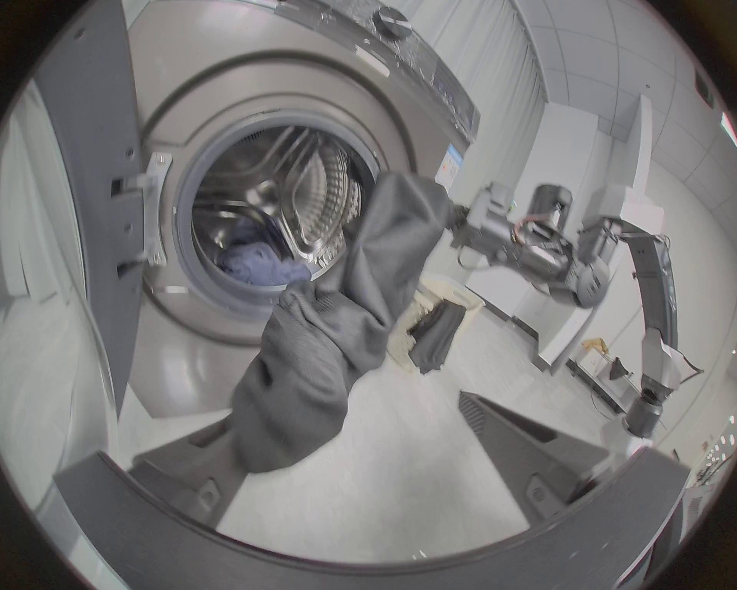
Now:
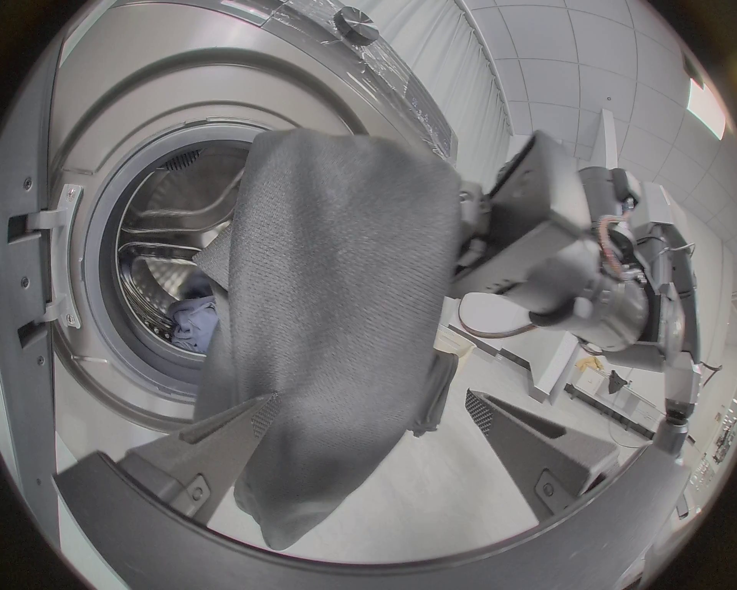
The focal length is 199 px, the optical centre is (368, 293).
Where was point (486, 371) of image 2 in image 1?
[494, 333]
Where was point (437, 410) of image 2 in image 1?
[442, 352]
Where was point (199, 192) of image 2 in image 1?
[244, 154]
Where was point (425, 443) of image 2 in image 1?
[429, 382]
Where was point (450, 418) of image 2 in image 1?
[454, 366]
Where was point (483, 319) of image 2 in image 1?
[498, 284]
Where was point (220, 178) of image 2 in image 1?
[263, 141]
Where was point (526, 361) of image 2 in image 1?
[536, 332]
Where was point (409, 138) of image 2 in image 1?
[434, 118]
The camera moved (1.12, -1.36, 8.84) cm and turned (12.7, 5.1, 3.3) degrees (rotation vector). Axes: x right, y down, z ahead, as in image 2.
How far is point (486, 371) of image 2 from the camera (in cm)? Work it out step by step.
Match in image 1: (494, 333)
Lens distortion: too large to triangulate
Depth by eye ≈ 149.7 cm
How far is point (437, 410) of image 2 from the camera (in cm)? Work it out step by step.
Match in image 1: (442, 352)
Lens distortion: too large to triangulate
Depth by eye ≈ 51.7 cm
